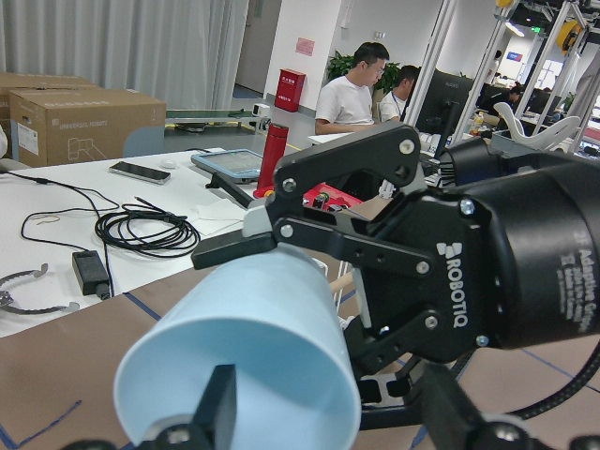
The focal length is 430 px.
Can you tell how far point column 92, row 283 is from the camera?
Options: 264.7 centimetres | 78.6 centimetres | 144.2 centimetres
78.6 centimetres

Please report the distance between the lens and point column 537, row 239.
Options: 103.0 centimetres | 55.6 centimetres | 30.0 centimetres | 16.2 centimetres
16.2 centimetres

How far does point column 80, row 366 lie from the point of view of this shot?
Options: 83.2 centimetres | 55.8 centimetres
55.8 centimetres

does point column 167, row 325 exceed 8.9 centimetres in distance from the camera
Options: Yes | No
Yes

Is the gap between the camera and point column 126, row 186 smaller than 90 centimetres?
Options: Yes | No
No

